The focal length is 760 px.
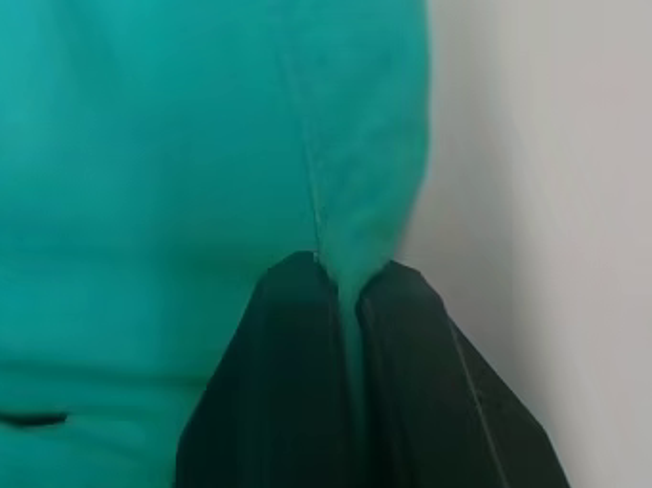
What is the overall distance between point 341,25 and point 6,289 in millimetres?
55

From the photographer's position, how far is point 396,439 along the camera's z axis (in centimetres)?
6.5

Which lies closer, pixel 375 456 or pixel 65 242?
pixel 375 456

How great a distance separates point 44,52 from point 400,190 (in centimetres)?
5.1

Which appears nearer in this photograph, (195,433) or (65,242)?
(195,433)

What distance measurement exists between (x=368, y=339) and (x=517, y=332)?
0.031m

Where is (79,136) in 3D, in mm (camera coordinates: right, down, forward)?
(-33, -14, 97)

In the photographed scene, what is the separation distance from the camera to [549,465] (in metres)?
0.067

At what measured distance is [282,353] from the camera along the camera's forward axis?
0.072 metres

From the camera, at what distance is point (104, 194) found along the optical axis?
9.6cm

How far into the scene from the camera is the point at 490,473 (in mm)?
64

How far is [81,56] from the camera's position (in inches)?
3.84

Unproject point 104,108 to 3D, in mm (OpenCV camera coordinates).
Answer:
(-29, -18, 97)

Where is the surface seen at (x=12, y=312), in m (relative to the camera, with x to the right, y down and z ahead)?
(-0.041, 0.009, 0.095)

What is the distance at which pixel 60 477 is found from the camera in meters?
0.092

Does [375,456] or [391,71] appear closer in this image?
[375,456]

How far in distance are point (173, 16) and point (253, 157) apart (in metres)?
0.022

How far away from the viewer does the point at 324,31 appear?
9.4 centimetres

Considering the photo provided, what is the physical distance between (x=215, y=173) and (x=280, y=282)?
0.021 m

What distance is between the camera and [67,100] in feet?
0.319

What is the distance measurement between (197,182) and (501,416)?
0.155ft
